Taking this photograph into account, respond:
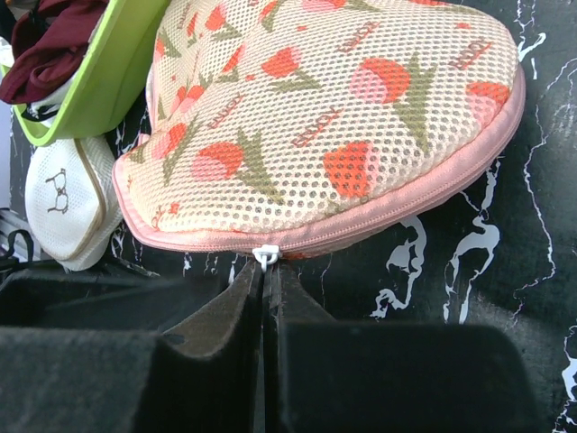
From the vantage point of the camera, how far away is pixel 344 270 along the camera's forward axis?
10.74 inches

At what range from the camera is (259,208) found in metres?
0.138

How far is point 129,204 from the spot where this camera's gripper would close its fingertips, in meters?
0.069

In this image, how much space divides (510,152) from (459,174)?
0.315 ft

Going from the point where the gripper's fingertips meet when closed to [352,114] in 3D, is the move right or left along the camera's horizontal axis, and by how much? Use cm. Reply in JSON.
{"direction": "right", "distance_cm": 3.4}

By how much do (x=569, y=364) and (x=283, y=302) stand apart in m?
0.182

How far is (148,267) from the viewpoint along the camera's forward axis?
42.3 centimetres

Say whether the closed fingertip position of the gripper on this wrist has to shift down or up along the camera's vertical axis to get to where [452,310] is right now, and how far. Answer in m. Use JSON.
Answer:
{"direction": "down", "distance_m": 0.037}

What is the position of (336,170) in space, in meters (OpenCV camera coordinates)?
(0.017, -0.016, 0.138)

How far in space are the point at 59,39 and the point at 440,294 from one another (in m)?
0.377

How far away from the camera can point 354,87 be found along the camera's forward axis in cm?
15.8

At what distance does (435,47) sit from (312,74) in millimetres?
51

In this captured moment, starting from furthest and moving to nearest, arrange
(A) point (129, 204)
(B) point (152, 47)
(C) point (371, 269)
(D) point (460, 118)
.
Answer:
(B) point (152, 47)
(C) point (371, 269)
(A) point (129, 204)
(D) point (460, 118)

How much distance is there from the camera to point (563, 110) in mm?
193

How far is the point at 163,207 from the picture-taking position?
0.517ft

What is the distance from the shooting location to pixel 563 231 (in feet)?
0.639

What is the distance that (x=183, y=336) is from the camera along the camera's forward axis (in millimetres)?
72

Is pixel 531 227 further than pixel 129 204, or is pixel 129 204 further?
pixel 531 227

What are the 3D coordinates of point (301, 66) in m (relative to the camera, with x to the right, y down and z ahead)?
(0.006, -0.068, 0.178)

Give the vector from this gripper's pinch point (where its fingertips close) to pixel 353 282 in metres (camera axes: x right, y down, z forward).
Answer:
(0.054, 0.027, 0.120)

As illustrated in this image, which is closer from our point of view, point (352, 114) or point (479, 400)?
point (479, 400)

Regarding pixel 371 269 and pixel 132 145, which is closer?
pixel 371 269

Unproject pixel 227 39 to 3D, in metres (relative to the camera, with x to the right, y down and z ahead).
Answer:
(-0.035, -0.103, 0.227)

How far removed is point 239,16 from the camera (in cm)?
22.8

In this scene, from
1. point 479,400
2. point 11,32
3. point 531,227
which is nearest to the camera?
point 479,400

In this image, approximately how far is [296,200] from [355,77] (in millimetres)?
64

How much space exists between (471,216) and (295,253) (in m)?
0.132
